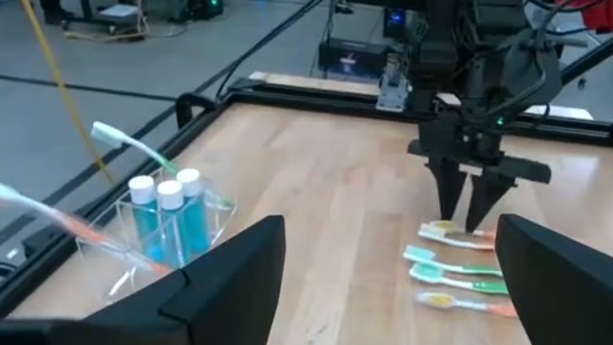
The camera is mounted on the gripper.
(1) distance camera the spot at pixel column 216, row 321
Tell me briefly.
Solution: That's 0.069 metres.
(2) How far away from the viewer does the spot at pixel column 194, row 131 sit? Tell me briefly.
Solution: Approximately 0.713 metres.
(3) Measure how far the spot at pixel column 362, row 132 and the spot at pixel column 194, row 131 are from each other. Tell me briefly.
Solution: Roughly 0.280 metres in a straight line.
